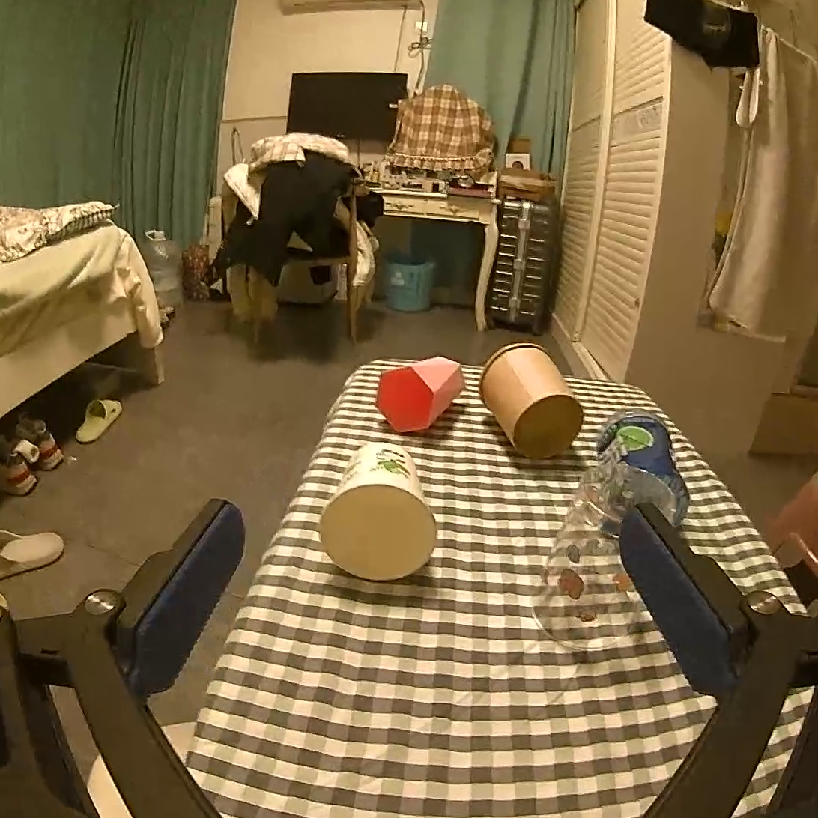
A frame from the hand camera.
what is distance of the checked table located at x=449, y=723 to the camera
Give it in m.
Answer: 0.181 m.
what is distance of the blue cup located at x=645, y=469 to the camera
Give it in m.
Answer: 0.303 m.
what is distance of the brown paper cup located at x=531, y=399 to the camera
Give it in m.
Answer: 0.402 m.
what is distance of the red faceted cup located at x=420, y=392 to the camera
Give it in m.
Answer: 0.433 m.
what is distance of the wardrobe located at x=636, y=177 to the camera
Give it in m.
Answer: 1.456 m.
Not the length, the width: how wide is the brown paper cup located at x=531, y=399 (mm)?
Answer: 75 mm.
